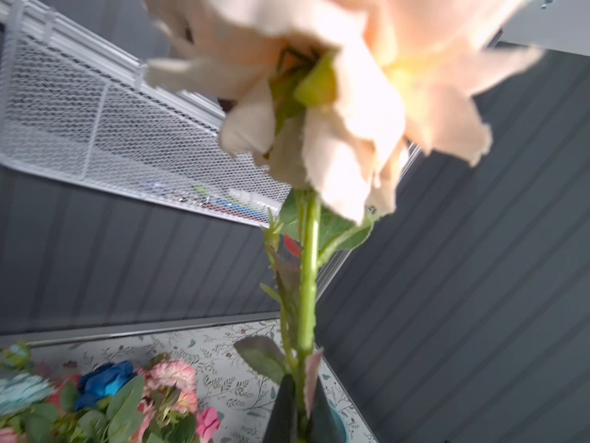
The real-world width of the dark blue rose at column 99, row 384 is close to 3.7 cm.
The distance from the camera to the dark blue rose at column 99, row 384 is 34.0 cm.
